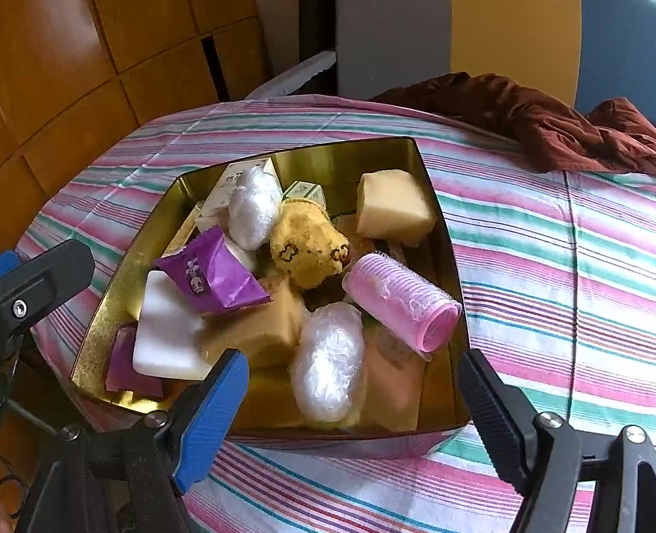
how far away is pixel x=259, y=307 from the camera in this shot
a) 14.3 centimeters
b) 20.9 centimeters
b)
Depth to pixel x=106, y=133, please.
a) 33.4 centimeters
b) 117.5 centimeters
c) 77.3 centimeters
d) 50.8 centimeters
c)
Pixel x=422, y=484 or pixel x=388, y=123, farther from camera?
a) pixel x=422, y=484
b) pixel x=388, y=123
b)
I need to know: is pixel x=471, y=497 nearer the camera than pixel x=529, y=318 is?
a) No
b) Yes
b)
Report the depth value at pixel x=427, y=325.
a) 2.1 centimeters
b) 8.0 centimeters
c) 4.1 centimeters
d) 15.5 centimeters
d)
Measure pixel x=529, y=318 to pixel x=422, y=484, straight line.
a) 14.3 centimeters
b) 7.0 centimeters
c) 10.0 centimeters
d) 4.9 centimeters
a)
